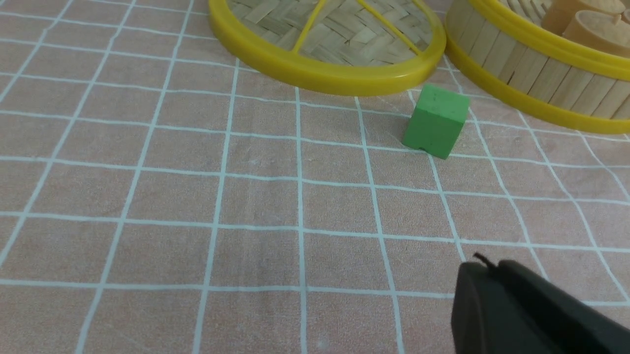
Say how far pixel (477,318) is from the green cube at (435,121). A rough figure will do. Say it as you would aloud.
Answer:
twenty-two centimetres
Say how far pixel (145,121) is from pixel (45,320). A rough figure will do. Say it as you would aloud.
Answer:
fourteen centimetres
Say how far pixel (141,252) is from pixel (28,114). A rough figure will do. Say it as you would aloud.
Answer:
thirteen centimetres
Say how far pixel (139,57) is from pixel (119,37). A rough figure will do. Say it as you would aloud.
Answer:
three centimetres
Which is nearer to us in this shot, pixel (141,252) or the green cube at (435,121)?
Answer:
pixel (141,252)
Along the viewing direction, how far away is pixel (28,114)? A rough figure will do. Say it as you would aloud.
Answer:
twenty-eight centimetres
